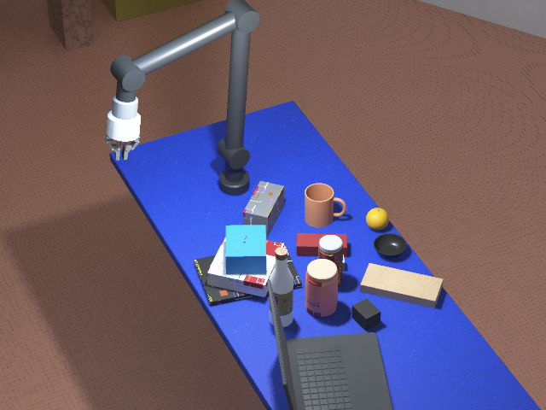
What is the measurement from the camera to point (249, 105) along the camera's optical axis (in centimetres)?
601.4

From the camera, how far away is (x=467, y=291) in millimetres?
5240

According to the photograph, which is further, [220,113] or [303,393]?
[220,113]

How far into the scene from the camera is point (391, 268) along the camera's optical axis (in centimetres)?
410.6

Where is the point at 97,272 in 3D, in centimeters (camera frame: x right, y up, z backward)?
(-58.8, -22.5, -531.3)

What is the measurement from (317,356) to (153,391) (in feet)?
3.75

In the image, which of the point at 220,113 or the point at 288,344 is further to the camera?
the point at 220,113

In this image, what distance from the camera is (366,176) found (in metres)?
5.69

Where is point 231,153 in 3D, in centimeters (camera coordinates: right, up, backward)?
(-11.2, 13.9, -427.9)

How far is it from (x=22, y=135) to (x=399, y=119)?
140.7cm

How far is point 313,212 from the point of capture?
423.6 cm

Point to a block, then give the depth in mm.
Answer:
(366, 314), 3956 mm

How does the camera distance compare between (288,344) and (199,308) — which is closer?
(288,344)

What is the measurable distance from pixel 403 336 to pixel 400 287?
0.503 feet

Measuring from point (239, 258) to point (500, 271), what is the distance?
5.120 feet

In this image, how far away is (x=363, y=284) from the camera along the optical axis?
4.06 m

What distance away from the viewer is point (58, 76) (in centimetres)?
615.7

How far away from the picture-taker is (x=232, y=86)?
13.658 ft
